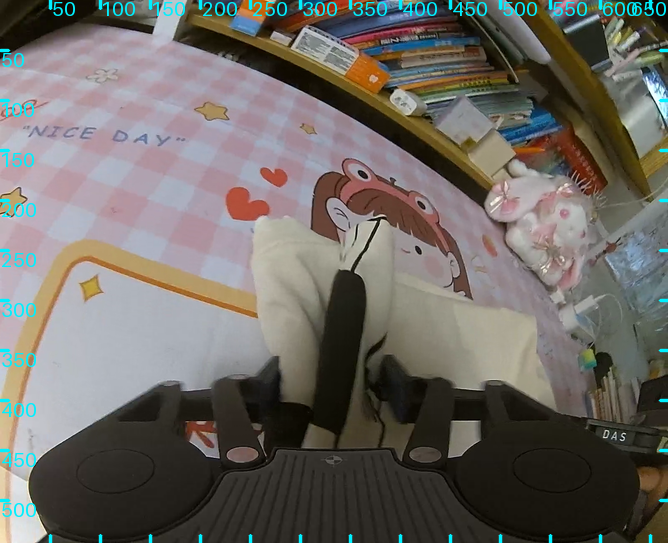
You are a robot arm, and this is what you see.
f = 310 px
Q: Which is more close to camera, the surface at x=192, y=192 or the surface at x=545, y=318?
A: The surface at x=192, y=192
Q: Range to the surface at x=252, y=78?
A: About 321 millimeters
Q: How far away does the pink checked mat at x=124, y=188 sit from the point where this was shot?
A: About 168 millimeters
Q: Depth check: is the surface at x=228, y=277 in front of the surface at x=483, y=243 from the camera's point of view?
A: Yes
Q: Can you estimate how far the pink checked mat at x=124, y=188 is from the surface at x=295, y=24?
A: About 370 millimeters
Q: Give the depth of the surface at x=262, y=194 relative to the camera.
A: About 230 millimeters
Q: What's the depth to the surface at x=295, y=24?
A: About 336 millimeters
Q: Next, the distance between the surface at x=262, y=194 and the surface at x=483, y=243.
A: About 329 millimeters
